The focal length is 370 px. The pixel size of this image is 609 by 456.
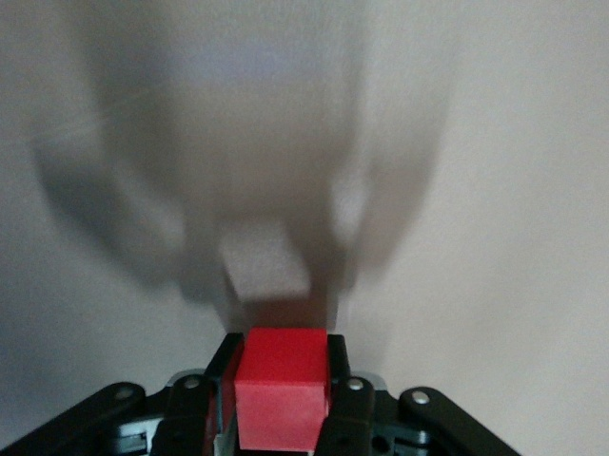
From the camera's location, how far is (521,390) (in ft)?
0.620

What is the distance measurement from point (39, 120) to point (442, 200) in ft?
0.471

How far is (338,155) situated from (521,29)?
0.224 feet

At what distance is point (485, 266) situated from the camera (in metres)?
0.154

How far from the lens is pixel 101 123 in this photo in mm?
123

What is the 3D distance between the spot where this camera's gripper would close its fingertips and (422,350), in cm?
6.6

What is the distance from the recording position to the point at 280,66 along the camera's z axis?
0.382 feet

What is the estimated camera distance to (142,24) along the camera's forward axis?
0.360 ft

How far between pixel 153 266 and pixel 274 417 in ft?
0.245

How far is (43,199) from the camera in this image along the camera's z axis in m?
0.134

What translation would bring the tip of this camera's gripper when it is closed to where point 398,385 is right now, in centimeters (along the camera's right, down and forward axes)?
(5.6, 1.5, 2.0)

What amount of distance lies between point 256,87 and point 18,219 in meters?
0.102

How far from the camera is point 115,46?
11.2cm

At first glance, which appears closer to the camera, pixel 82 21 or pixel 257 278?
pixel 82 21

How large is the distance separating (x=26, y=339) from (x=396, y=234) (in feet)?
0.554

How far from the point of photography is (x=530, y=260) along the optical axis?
0.502 feet

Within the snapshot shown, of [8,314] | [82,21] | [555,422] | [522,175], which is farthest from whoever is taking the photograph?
[555,422]

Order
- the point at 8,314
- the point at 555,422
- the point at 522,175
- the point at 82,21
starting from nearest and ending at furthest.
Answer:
the point at 82,21 → the point at 522,175 → the point at 8,314 → the point at 555,422

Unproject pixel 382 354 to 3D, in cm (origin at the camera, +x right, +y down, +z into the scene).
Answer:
(3.5, 5.8, 17.4)

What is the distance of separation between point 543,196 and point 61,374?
22.6cm

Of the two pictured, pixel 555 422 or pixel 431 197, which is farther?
pixel 555 422

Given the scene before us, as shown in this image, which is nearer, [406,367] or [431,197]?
[431,197]

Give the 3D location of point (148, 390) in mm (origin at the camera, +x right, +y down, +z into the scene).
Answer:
(-78, 78, 180)

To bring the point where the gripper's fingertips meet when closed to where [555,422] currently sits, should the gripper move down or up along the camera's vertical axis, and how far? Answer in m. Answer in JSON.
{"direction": "down", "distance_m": 0.042}

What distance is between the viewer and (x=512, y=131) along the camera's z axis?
128 millimetres

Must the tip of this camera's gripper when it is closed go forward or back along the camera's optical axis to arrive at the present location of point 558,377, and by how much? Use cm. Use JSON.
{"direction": "forward", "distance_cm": 2.1}

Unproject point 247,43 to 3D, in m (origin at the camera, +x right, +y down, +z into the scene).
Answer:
(-0.018, -0.058, 0.113)
